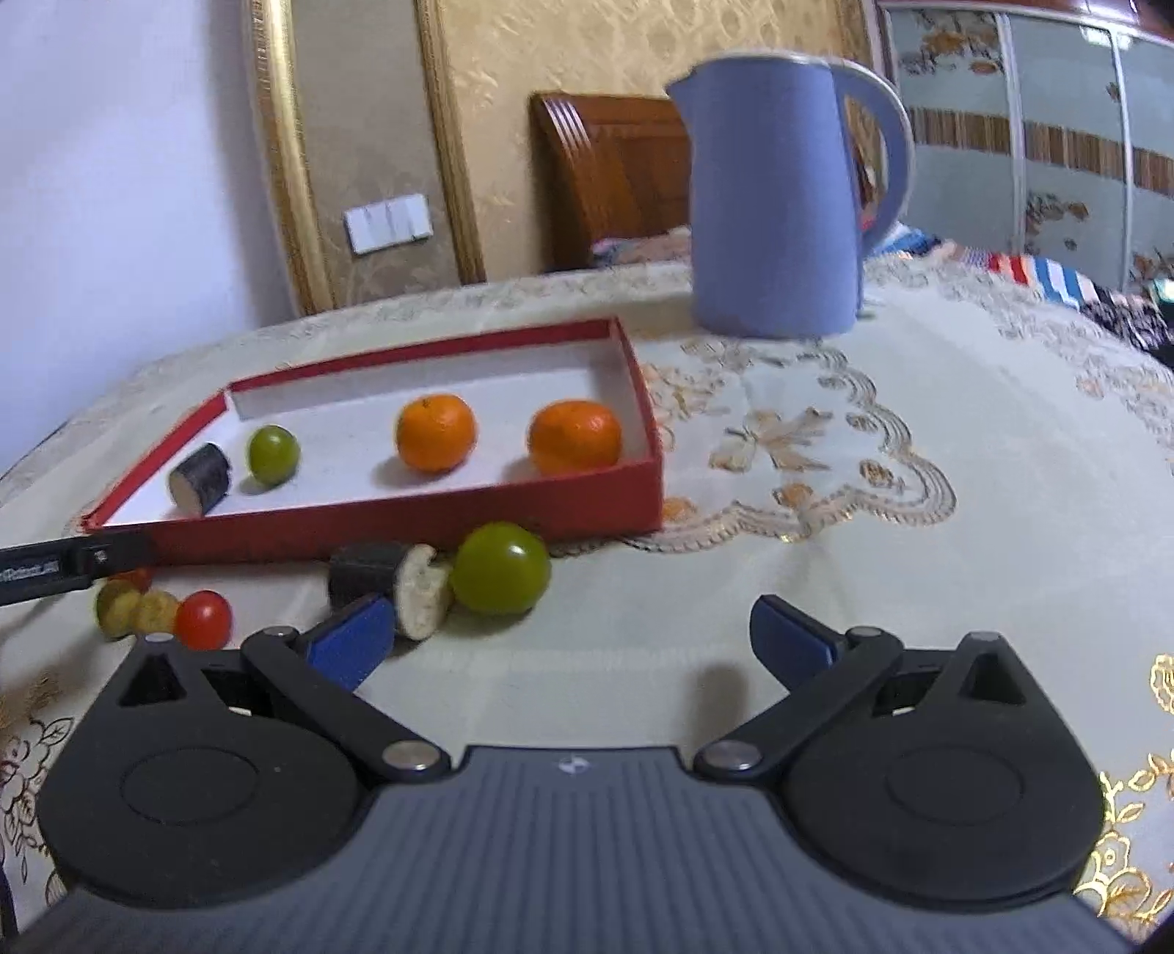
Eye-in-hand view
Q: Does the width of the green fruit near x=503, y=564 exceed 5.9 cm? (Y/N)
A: N
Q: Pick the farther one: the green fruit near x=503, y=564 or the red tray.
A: the red tray
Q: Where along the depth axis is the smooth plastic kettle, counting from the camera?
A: about 36.9 cm
